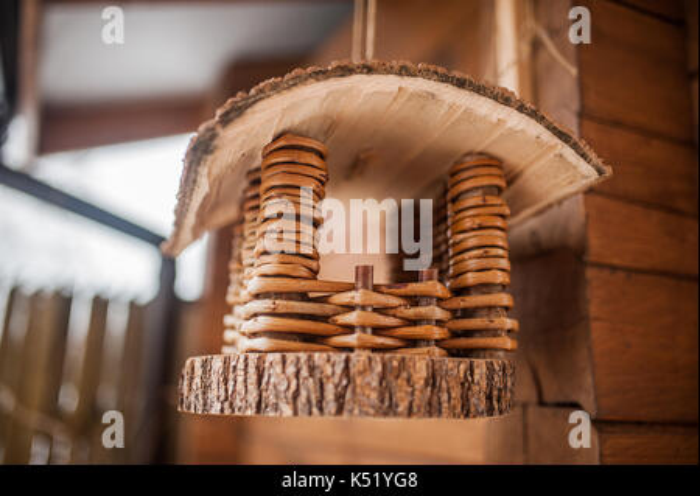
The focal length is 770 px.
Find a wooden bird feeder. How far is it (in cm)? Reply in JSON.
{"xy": [363, 314], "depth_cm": 49.0}
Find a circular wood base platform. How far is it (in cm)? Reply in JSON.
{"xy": [347, 384], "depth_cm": 46.5}
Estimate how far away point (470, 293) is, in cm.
55.6
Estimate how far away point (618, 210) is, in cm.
69.7
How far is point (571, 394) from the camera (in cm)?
66.4
